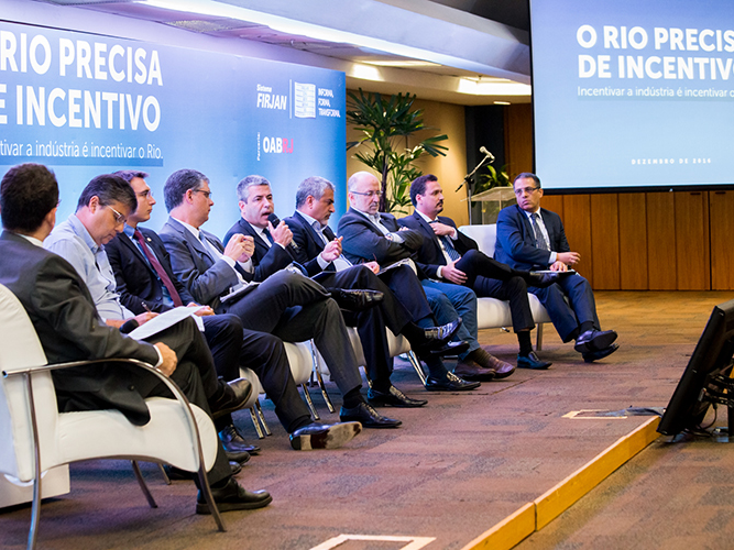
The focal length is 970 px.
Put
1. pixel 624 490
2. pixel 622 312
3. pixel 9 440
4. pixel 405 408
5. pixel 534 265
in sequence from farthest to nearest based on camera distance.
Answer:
1. pixel 622 312
2. pixel 534 265
3. pixel 405 408
4. pixel 624 490
5. pixel 9 440

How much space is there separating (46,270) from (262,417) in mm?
1786

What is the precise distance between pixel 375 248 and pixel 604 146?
164 inches

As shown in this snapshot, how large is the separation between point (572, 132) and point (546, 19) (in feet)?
3.38

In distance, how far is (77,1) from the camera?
6.31 metres

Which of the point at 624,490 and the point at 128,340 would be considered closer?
the point at 128,340

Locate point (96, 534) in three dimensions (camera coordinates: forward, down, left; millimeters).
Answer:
(2854, 766, 801)

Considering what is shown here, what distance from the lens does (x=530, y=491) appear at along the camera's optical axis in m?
3.14

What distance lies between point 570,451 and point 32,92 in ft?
10.9

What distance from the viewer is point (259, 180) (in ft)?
16.1

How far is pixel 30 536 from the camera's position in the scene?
256cm

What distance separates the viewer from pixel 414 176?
36.8 feet

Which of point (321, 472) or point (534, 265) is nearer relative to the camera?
point (321, 472)

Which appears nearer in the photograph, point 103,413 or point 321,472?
point 103,413

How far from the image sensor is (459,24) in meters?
9.52

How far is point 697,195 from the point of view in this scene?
11.4 meters

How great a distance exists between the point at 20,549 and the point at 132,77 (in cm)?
366

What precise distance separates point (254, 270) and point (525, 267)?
2.38 metres

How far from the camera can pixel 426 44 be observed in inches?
367

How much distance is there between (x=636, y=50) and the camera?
868 centimetres

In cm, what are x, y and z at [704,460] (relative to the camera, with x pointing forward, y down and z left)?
(380, 72, -132)

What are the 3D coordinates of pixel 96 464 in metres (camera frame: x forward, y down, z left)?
(3.85, 0.76, 1.08)

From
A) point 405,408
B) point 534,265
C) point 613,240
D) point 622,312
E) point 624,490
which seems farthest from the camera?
point 613,240
